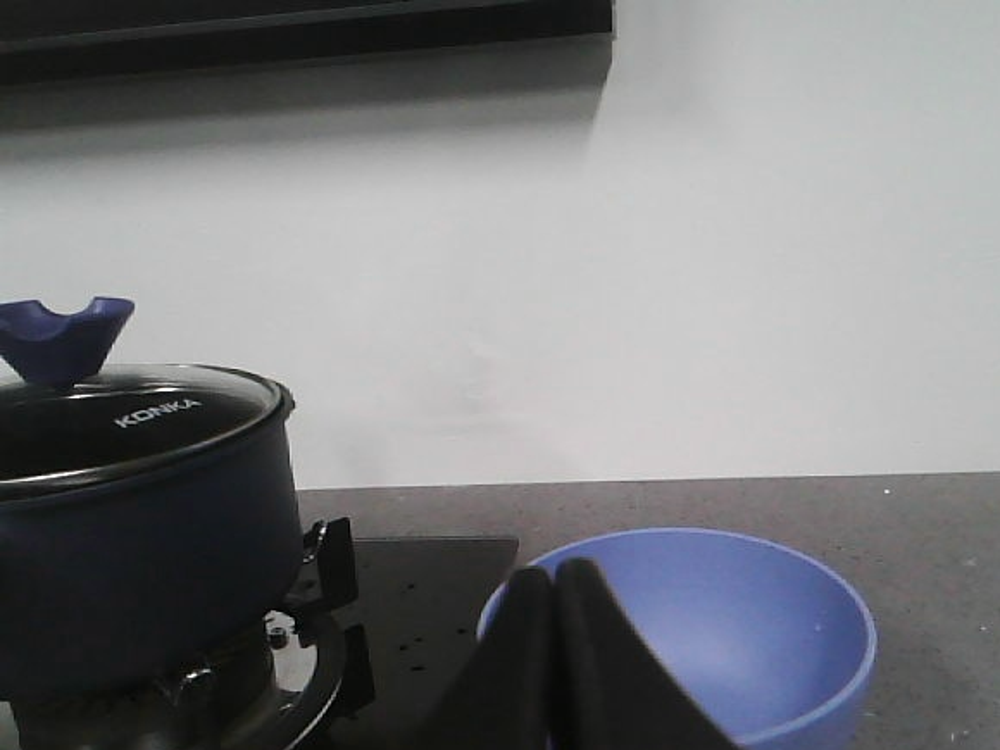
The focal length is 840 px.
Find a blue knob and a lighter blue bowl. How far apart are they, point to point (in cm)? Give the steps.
Blue knob: pixel (61, 337), depth ≈ 35.3 cm
Lighter blue bowl: pixel (725, 630), depth ≈ 37.9 cm
Gap across the image ≈ 30.9 cm
Depth gap = 37.9 - 35.3 = 2.6 cm
Total distance = √(gap across the image² + depth gap²) = √(30.9² + 2.6²) = 31.0 cm
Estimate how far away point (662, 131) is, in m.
0.580
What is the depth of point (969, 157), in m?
0.561
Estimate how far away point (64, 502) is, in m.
0.295
